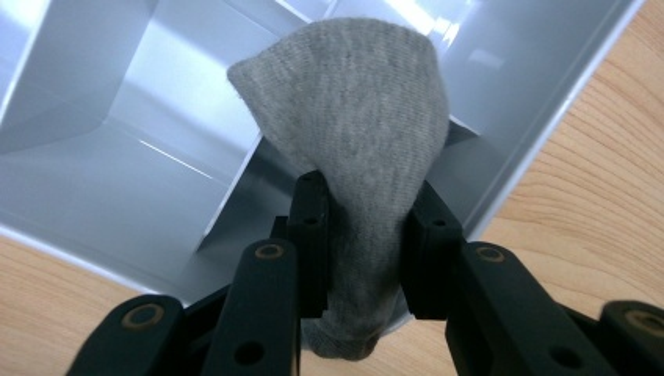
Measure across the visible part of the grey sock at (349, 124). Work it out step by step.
Real span ≈ 7.0 cm
Endpoints: (319, 22), (399, 290)
Span in pixels = √((399 - 319)² + (290 - 22)²) = 280 px
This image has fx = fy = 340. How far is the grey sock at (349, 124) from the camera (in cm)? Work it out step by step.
Depth = focal length · real span / span in pixels = 340 · 7.0 / 280 = 8.5 cm
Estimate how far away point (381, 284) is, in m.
0.086
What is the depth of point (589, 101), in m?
0.168
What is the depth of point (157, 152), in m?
0.147
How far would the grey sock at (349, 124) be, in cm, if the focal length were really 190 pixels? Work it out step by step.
Depth = focal length · real span / span in pixels = 190 · 7.0 / 280 = 4.8 cm
